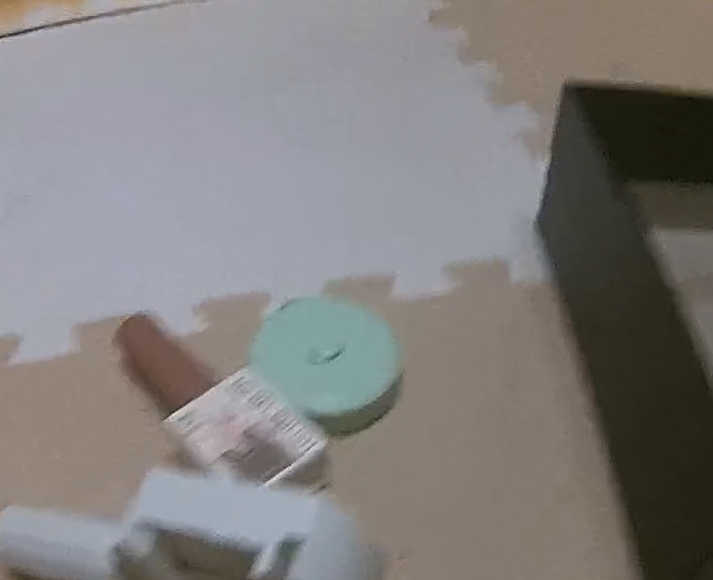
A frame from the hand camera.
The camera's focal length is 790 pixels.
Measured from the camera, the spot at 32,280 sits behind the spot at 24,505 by 2.9 inches.
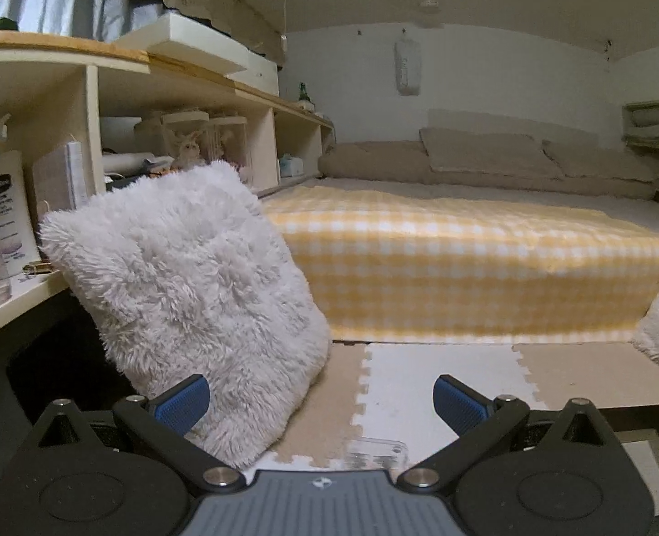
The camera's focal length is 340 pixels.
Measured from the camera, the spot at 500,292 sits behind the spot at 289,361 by 4.5 inches.
